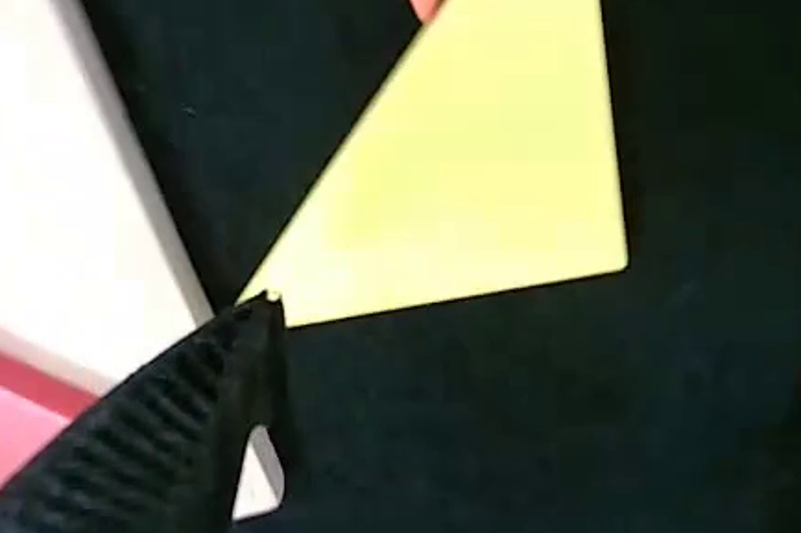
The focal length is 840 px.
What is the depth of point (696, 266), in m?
0.14
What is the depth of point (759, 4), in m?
0.13
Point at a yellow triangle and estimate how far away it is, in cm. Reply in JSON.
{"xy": [490, 146], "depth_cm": 13.5}
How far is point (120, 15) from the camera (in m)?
0.14
